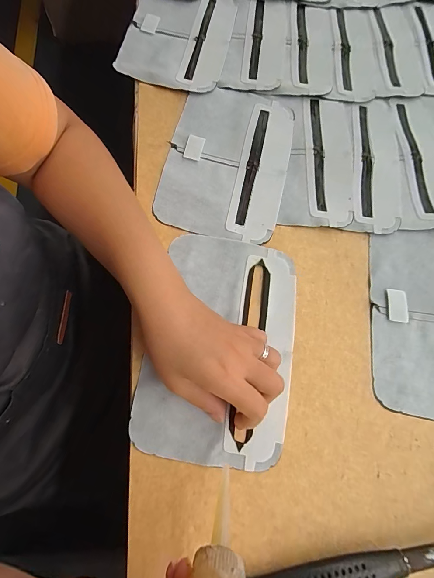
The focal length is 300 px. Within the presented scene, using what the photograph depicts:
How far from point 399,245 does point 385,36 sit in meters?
0.303

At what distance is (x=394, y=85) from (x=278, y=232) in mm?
262

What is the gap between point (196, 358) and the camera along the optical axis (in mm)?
223

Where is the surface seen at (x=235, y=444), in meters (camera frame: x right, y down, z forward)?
(0.014, 0.128, 0.267)

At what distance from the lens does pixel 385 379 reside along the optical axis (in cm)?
29.7

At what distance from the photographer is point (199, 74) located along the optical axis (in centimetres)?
34.4

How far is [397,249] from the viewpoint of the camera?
13.00 inches

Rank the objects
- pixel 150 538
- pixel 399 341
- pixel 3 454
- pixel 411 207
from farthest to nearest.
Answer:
pixel 3 454
pixel 411 207
pixel 399 341
pixel 150 538

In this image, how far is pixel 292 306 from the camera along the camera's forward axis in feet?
0.985

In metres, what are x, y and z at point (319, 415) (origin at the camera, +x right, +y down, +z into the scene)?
(0.088, 0.109, 0.283)

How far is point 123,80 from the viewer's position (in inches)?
45.15

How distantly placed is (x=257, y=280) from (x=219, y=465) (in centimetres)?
16.3

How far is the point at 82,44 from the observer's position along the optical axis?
3.478ft

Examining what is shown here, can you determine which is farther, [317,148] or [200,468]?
[317,148]

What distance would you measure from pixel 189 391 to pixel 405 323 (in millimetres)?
219

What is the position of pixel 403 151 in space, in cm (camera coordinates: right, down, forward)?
(21.5, -16.3, 35.5)

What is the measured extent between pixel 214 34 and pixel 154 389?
441 mm

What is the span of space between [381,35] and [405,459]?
1.665 ft

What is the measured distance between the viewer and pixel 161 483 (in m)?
0.252

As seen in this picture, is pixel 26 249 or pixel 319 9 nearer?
pixel 26 249

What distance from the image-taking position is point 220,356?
228 mm

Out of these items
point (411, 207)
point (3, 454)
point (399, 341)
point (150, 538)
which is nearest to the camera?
point (150, 538)

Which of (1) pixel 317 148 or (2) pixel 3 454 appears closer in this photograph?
(1) pixel 317 148
